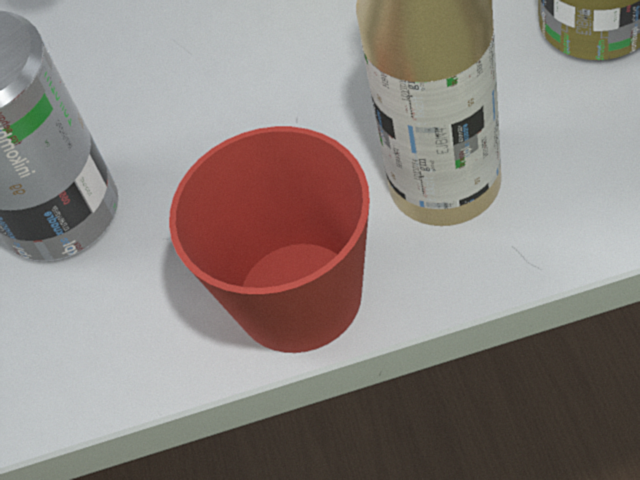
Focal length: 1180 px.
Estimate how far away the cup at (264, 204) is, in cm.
54.6
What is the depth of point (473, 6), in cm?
47.9
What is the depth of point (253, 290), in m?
0.489
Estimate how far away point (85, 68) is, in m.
0.684
